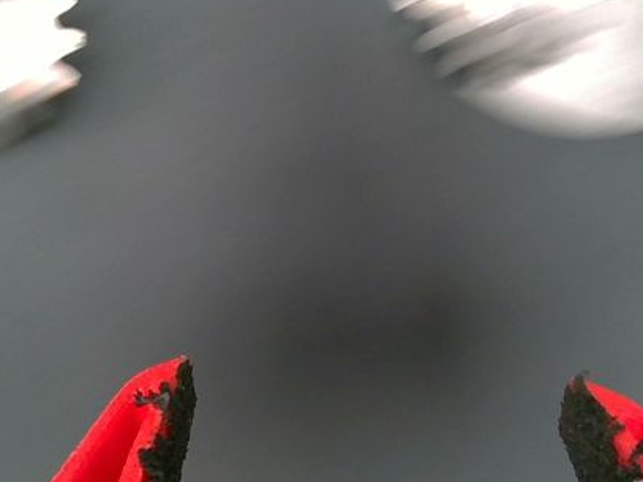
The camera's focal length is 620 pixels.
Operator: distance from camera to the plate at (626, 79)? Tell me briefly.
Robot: From the lens, the plate at (626, 79) is about 18.5 centimeters away.
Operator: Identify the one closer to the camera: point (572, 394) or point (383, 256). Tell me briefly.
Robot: Of point (572, 394) and point (383, 256), the one in front from the camera's view is point (572, 394).
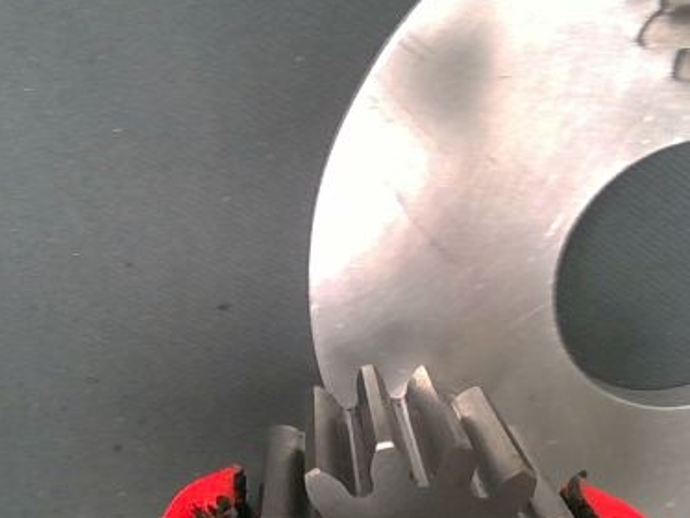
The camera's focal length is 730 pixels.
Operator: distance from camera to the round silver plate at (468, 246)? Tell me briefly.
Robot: From the lens, the round silver plate at (468, 246) is about 12.6 centimeters away.
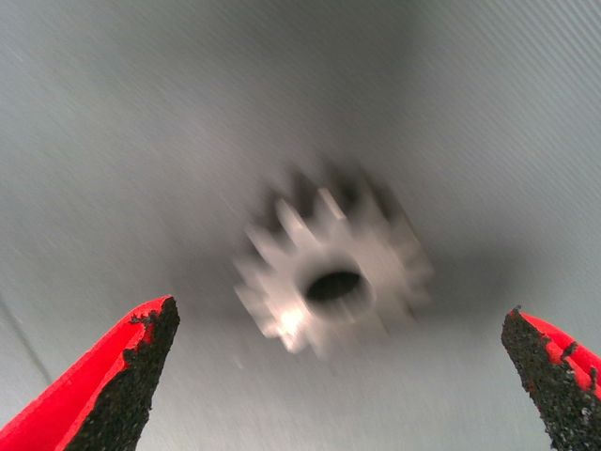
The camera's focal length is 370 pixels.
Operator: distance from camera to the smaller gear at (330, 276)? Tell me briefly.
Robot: From the lens, the smaller gear at (330, 276) is about 8.3 centimeters away.
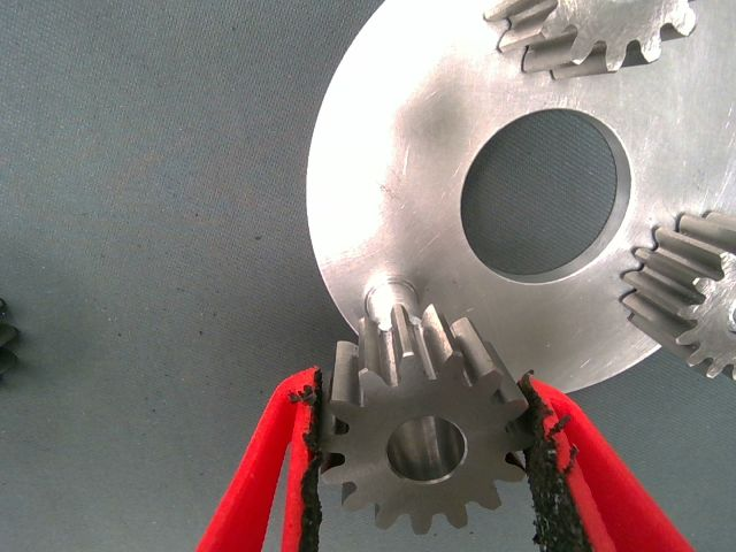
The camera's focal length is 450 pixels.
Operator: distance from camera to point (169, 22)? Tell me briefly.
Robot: From the lens, point (169, 22) is about 11.3 centimeters away.
